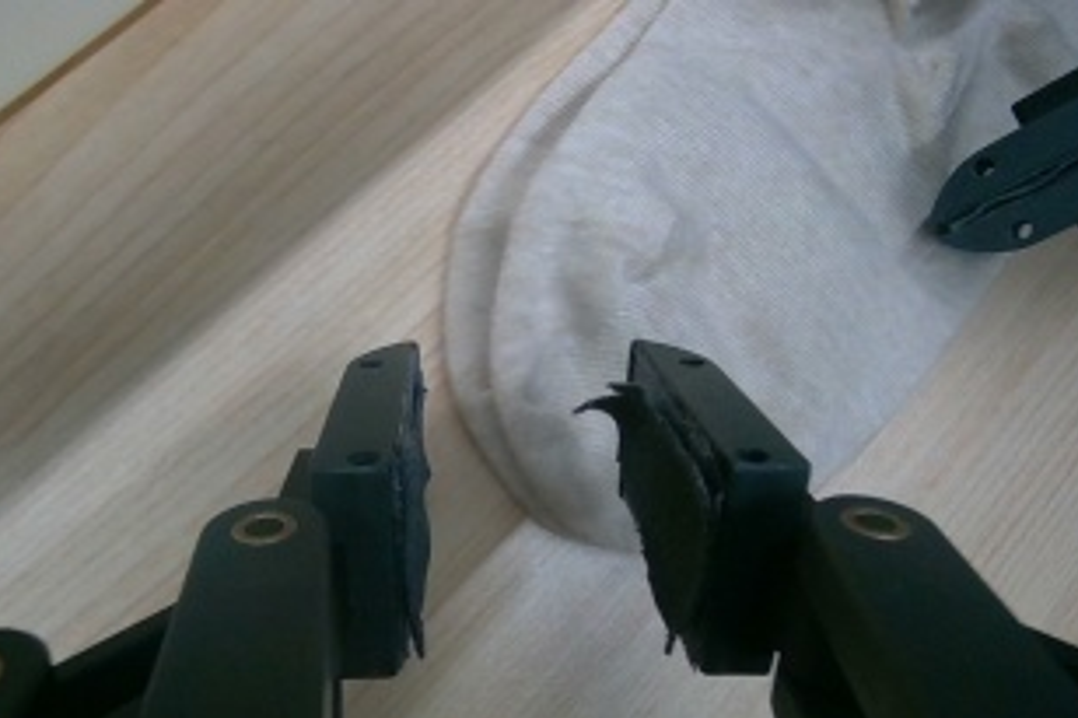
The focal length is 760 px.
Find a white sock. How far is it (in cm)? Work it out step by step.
Location: (715, 173)
Edge pixels: (567, 74), (951, 337)
Size in the image = sqrt((951 - 567)^2 + (337 - 74)^2) = 465 px
Actual size: about 9.1 cm
Depth = focal length * actual size / size in the image = 760 * 9.1 / 465 = 14.9 cm
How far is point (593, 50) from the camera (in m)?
0.139
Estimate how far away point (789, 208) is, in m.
0.144
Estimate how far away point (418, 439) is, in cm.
9.4
